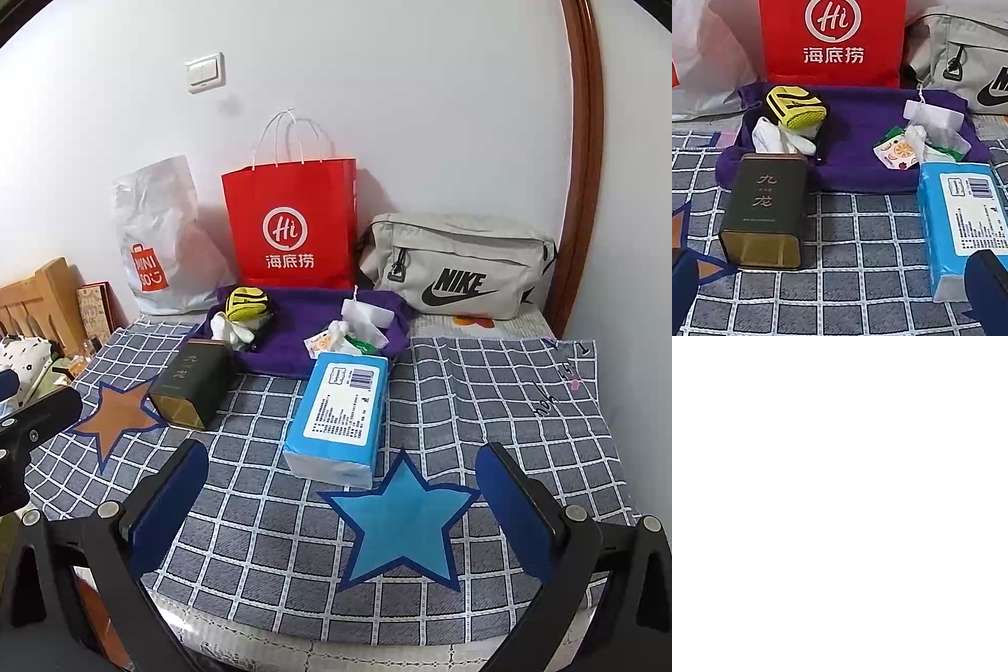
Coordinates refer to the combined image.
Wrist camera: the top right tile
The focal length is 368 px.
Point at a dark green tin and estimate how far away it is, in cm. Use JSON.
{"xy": [766, 213], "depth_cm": 35.0}
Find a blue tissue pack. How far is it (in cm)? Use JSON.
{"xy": [966, 219], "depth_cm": 35.1}
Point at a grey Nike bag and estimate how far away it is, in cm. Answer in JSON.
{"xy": [1005, 67], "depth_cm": 56.1}
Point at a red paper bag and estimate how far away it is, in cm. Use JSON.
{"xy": [832, 13], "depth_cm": 53.1}
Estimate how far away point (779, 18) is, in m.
0.539
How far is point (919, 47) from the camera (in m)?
0.610
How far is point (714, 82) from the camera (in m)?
0.538
